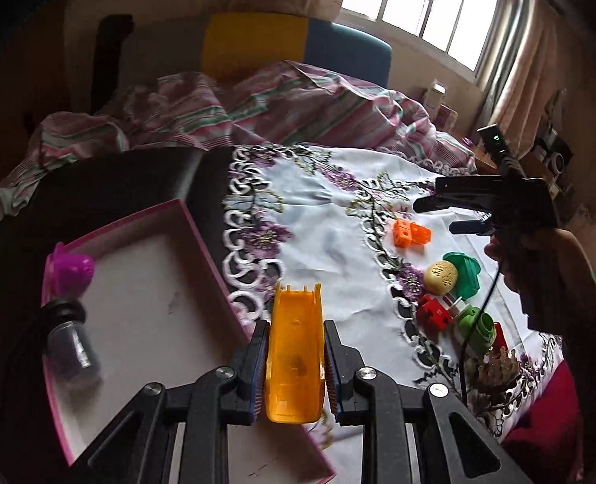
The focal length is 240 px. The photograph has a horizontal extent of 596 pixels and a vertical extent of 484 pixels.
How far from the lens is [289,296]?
0.12 meters

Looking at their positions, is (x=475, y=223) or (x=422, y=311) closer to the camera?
(x=422, y=311)

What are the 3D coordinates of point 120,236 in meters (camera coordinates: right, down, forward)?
(-0.198, -0.011, 0.216)

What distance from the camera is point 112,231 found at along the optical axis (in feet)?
0.68

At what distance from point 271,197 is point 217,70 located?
719 millimetres

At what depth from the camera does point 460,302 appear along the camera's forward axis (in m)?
0.24

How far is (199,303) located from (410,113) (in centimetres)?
74.5

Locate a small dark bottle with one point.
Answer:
(71, 342)

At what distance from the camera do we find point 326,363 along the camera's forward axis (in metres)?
0.09

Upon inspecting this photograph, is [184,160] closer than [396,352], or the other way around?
[396,352]

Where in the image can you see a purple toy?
[71, 270]

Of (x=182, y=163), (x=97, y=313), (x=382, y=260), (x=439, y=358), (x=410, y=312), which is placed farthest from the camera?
(x=182, y=163)

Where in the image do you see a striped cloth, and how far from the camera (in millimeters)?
[257, 108], 577 millimeters

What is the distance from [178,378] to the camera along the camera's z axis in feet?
0.49

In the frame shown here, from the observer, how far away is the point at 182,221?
0.803ft

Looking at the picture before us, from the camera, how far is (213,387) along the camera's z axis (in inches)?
2.44

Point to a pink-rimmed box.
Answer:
(147, 315)

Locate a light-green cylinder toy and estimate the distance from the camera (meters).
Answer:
(478, 330), 0.200 meters

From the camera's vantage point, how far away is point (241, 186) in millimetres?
325

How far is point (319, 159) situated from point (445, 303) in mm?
320

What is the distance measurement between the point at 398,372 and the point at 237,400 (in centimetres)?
18.7

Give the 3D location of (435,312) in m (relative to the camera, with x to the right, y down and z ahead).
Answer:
(0.157, 0.076, 0.232)
